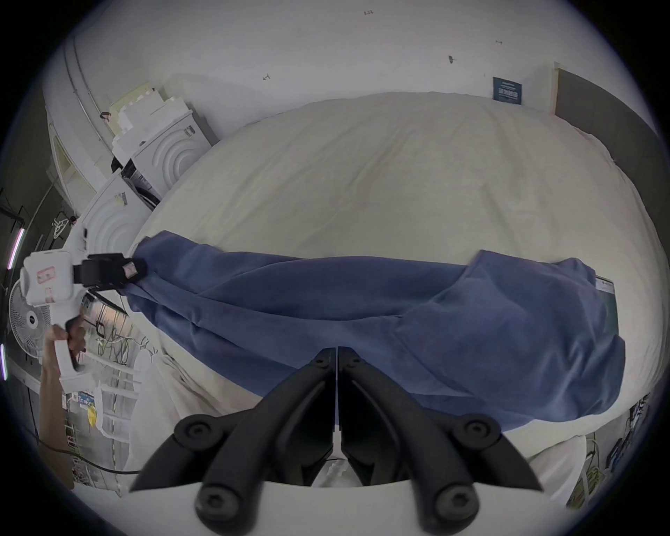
depth at the point at column 230, row 183 ... 441 mm
the point at column 445, row 151 z-depth ... 276 mm
far object the point at column 327, row 120 vs the point at column 356, row 208 ... The point at column 327, row 120
sensor-to-point at column 462, row 303 distance ... 148 mm
the point at column 262, row 379 depth ... 175 mm
estimated depth of the point at column 400, row 209 ... 234 mm
